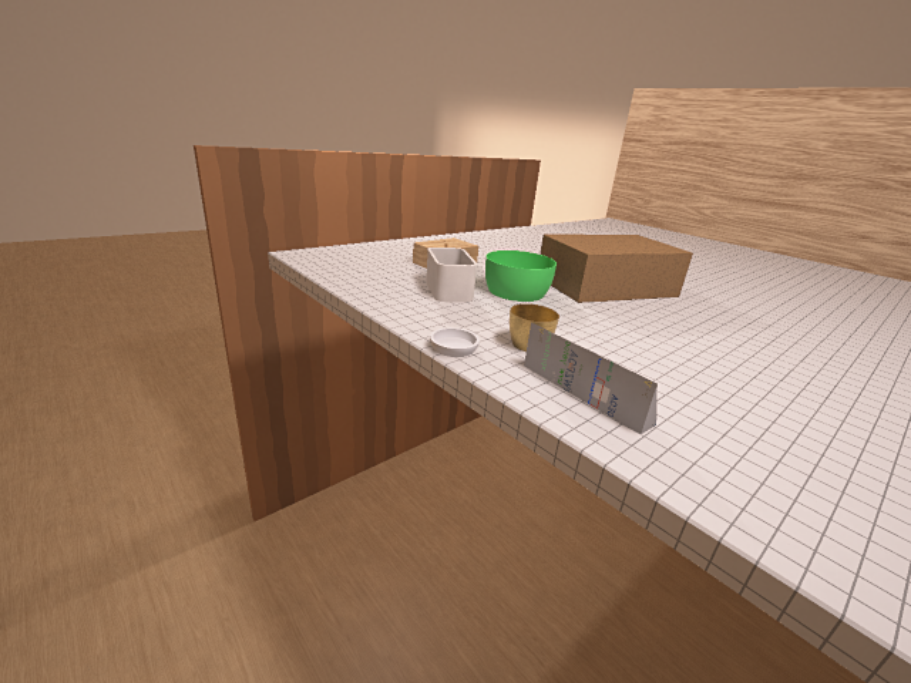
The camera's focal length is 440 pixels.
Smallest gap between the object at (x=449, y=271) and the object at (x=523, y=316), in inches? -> 4.5
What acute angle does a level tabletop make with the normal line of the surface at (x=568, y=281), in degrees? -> 0
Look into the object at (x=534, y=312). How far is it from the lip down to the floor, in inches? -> 1.5
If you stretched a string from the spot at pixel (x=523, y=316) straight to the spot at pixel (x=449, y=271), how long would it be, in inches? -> 5.1
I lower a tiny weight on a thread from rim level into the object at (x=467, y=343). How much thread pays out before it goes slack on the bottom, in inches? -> 0.3
